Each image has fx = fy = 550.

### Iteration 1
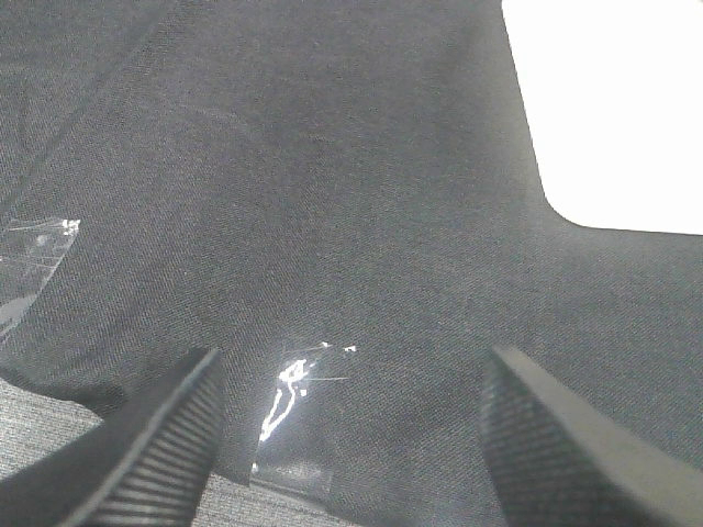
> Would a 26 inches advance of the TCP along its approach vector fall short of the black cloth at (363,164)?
No.

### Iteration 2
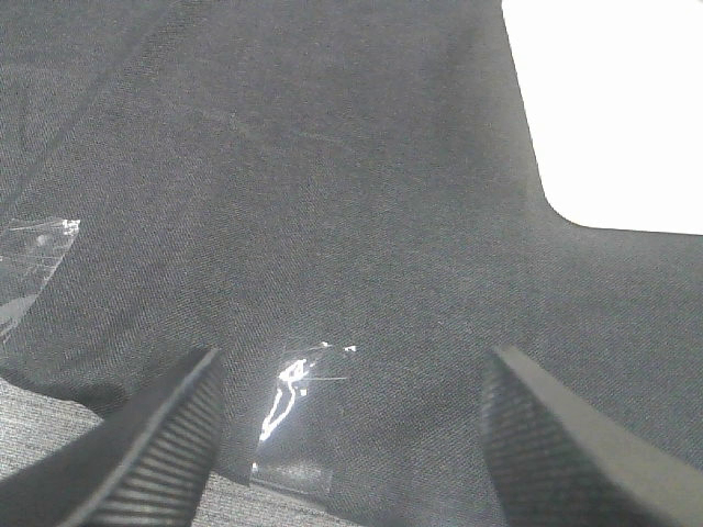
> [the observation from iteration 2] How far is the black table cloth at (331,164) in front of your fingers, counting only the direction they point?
13.2 inches.
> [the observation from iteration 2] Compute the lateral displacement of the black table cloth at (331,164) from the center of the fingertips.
Left by 0.4 inches.
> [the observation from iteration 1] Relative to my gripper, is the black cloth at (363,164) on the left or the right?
Right.
